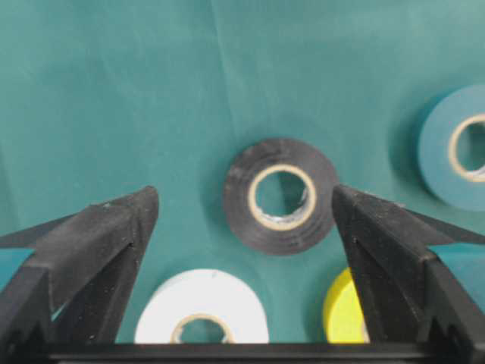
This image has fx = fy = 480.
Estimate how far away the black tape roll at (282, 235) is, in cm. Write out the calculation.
True size ≈ 6.6 cm
Opposite edges: (274, 254), (285, 138)
Size in the image = sqrt((285 - 274)^2 + (254 - 138)^2) = 117 px
Distance from the camera = focal length * true size / size in the image = 480 * 6.6 / 117 = 27.1 cm
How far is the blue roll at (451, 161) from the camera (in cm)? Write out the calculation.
True size ≈ 6.2 cm
Opposite edges: (451, 94), (451, 204)
Size in the image = 204 - 94 = 110 px
Distance from the camera = focal length * true size / size in the image = 480 * 6.2 / 110 = 27.1 cm
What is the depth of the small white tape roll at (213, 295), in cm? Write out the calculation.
True size ≈ 6.8 cm
Opposite edges: (146, 306), (262, 306)
Size in the image = 262 - 146 = 116 px
Distance from the camera = focal length * true size / size in the image = 480 * 6.8 / 116 = 28.1 cm
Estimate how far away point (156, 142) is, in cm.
28.9
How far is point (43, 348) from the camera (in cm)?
8.9
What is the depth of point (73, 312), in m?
0.13
